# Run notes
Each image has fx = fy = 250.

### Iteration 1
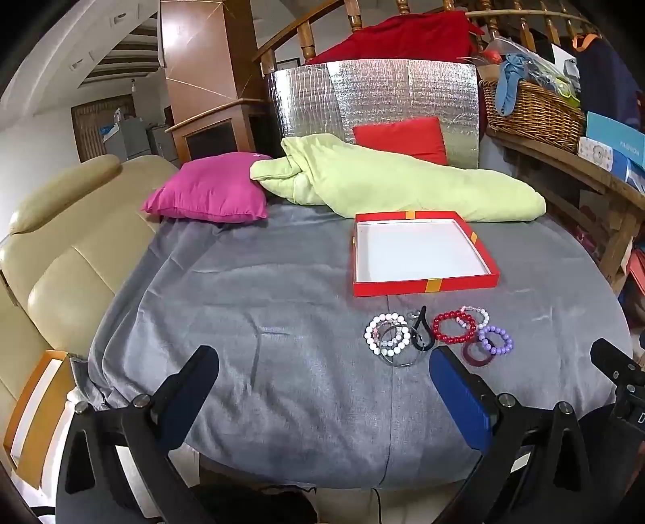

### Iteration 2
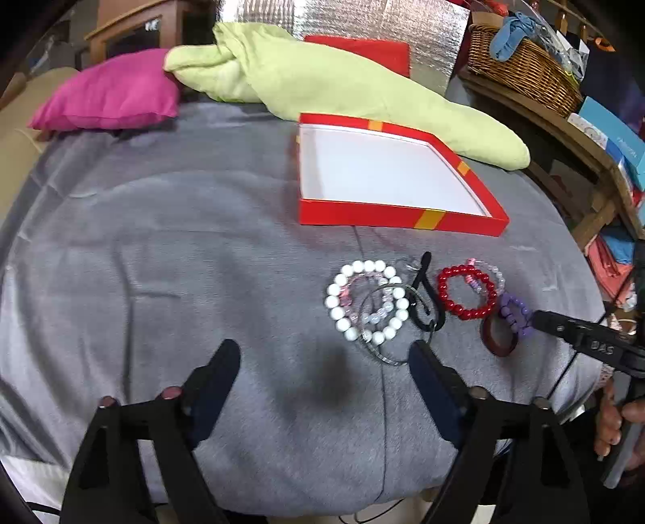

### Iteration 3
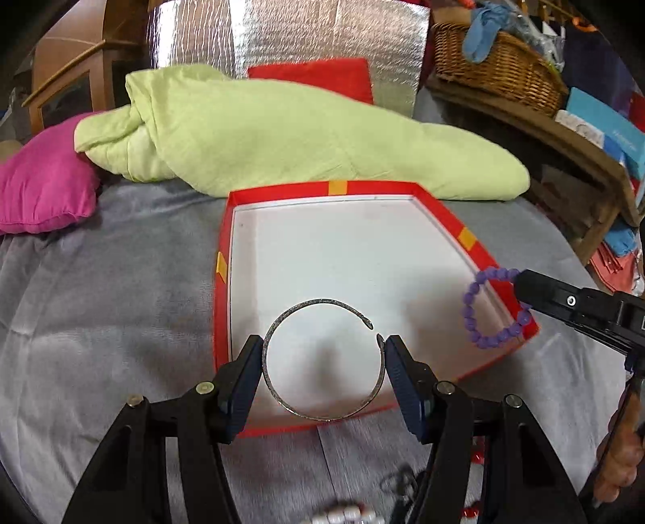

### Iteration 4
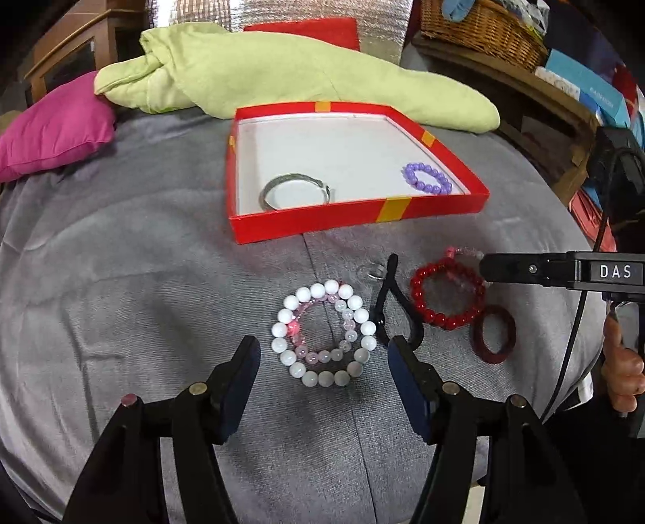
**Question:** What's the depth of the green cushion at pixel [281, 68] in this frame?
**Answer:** 296 mm

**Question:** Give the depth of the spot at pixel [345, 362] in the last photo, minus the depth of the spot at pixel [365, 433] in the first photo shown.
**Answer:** -101 mm

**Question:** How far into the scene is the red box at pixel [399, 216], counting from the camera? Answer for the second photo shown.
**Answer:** 232 mm

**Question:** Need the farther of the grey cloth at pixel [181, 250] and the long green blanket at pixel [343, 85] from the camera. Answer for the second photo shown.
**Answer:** the long green blanket

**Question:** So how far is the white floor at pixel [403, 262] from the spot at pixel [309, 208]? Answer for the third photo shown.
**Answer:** 135 mm

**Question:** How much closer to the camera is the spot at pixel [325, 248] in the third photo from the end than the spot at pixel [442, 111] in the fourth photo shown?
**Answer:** 157 mm

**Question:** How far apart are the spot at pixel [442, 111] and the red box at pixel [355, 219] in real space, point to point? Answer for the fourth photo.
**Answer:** 393 mm

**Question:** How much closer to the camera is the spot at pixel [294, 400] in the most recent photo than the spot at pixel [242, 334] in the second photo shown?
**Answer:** 29 mm

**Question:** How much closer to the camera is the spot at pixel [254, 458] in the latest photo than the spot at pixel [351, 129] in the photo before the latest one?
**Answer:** 193 mm

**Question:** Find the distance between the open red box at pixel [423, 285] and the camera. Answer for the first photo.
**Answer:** 379 mm

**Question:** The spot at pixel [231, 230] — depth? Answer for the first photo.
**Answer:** 732 mm

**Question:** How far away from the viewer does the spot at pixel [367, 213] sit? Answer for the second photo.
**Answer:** 226 mm

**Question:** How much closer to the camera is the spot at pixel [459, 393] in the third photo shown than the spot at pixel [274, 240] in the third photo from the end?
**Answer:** 142 mm

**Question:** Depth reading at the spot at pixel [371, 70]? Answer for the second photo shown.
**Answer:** 348 mm

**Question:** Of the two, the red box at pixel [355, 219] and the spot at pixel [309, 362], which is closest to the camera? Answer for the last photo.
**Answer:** the spot at pixel [309, 362]

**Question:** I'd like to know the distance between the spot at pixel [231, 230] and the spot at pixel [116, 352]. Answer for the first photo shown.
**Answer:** 496 mm

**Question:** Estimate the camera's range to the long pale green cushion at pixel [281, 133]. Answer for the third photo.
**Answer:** 284 mm

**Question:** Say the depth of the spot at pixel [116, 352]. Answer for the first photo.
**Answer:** 380 mm

